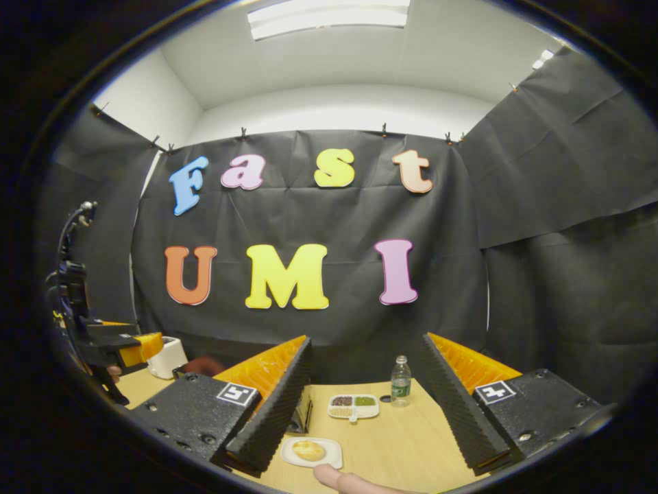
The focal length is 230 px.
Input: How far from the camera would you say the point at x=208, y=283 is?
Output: It's roughly 89.7 centimeters from the lens.
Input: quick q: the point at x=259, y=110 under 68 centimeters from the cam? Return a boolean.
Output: false
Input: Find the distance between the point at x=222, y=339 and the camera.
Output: I'd say 82.7 centimeters.
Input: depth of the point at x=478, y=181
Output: The depth is 88.2 centimeters.
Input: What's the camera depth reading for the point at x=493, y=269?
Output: Close to 76.8 centimeters.
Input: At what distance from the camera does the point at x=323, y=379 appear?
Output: Approximately 77.9 centimeters.
